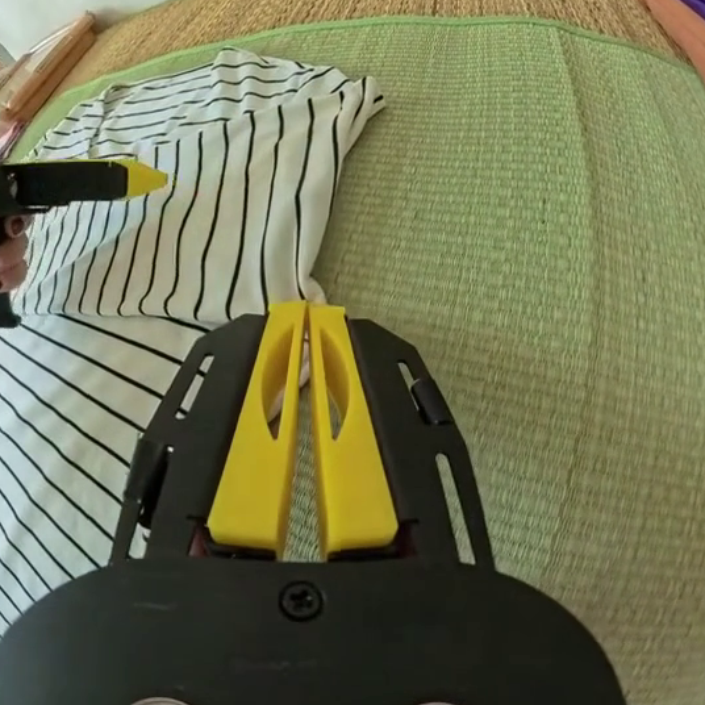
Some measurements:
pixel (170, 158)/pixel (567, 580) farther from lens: Pixel (170, 158)
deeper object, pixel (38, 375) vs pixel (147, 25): Pixel (147, 25)
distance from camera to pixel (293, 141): 9.2 inches
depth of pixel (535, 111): 8.1 inches
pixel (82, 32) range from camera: 16.8 inches
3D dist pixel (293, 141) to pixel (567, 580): 12.1 inches
